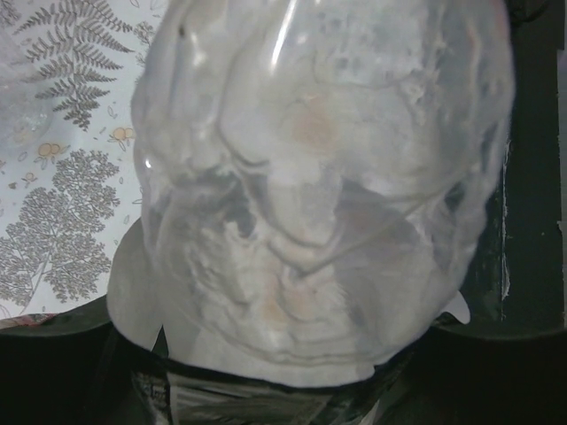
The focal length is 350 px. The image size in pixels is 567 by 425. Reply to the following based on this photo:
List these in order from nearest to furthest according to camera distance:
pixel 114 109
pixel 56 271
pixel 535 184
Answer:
pixel 56 271
pixel 114 109
pixel 535 184

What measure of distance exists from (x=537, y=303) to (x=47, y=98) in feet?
1.477

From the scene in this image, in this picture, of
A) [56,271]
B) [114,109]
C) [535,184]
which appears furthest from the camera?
[535,184]

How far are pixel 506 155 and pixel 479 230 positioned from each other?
0.082 meters

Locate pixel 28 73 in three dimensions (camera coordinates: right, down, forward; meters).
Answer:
(-0.211, -0.121, 0.292)

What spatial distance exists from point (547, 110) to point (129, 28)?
1.311 feet

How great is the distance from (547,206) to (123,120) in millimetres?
383

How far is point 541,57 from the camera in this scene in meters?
0.342

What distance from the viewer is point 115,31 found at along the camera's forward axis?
1.006 ft

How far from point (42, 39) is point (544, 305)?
1.607ft

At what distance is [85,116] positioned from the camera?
0.949ft

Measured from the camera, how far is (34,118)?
285 millimetres

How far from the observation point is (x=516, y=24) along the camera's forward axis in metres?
0.346

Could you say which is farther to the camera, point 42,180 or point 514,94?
point 514,94

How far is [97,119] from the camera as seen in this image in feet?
0.951

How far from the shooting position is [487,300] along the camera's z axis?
290 mm

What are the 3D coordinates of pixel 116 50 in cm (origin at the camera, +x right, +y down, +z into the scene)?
(-14.1, -14.6, 30.3)

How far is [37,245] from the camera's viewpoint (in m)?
0.266

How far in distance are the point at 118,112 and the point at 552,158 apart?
395mm

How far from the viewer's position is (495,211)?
1.007ft

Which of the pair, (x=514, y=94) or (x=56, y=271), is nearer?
(x=56, y=271)

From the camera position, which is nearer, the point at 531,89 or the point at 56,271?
the point at 56,271

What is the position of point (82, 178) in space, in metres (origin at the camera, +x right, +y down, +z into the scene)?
(-0.157, -0.030, 0.279)
